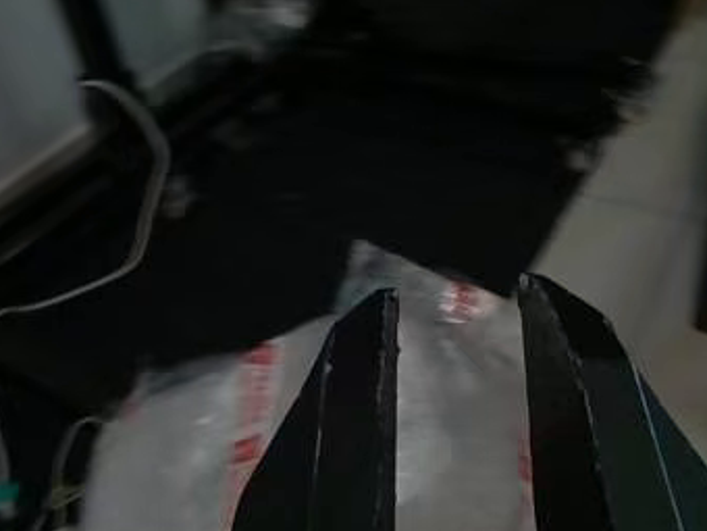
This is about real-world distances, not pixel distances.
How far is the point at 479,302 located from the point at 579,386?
0.991 meters

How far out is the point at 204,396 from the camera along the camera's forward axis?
2.742 feet

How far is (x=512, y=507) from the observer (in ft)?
2.616

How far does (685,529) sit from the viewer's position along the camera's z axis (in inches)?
2.81

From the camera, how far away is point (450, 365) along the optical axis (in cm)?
78.6

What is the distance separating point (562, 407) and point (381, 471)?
21 millimetres

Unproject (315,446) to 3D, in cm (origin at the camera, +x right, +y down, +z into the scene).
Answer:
(-0.4, 1.7, 8.2)

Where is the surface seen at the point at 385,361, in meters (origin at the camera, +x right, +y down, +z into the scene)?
(0.004, 0.010, 0.094)

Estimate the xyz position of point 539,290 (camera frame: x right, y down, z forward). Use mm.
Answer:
(23, 3, 104)

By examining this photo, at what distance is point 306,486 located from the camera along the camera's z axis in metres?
0.077

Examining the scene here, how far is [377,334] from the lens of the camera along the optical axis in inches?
3.89

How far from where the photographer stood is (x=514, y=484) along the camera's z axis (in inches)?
31.49

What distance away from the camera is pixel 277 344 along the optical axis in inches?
33.94

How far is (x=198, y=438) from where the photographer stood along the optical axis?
2.649 ft
